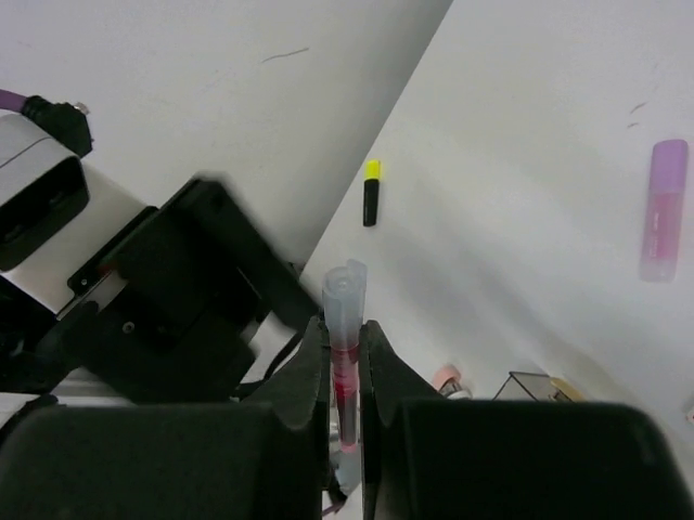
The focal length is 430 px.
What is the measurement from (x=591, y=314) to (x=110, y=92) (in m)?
0.658

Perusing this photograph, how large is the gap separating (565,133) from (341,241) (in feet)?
1.266

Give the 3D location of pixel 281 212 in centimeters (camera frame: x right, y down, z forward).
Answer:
(-14.0, -10.0, 81.6)

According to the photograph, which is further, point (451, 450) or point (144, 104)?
point (144, 104)

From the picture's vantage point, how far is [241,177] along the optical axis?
0.740 m

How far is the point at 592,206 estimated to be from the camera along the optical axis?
40.3 centimetres

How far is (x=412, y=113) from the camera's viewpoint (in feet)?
2.103

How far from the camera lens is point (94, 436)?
0.032m

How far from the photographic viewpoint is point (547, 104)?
0.462 meters

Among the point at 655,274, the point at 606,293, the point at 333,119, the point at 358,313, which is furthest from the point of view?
the point at 333,119

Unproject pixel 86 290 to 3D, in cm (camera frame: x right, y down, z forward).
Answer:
(-11.0, 1.0, 17.3)

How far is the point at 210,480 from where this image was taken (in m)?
0.032

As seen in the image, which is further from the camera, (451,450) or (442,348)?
(442,348)

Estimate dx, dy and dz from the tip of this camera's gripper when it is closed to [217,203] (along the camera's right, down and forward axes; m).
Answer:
(-0.059, -0.050, 0.042)

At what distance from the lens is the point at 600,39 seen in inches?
16.89

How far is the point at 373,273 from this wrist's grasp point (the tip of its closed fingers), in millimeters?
493

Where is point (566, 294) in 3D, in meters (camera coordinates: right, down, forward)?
(0.203, 0.028, 0.406)

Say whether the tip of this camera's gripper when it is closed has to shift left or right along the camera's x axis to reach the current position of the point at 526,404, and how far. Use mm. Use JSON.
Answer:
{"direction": "right", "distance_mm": 17}

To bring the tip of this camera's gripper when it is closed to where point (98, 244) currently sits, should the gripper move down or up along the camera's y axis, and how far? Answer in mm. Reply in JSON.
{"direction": "up", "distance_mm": 31}

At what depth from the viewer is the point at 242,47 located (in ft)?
2.036

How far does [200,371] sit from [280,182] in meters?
0.612

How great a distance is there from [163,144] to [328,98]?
0.904 ft

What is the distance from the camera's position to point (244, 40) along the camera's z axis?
24.26 inches

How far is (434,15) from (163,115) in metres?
0.464

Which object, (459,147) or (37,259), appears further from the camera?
(459,147)

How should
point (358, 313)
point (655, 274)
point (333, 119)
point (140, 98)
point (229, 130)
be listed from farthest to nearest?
point (333, 119) > point (229, 130) > point (140, 98) > point (655, 274) > point (358, 313)

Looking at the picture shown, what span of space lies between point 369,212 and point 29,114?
53.6 centimetres
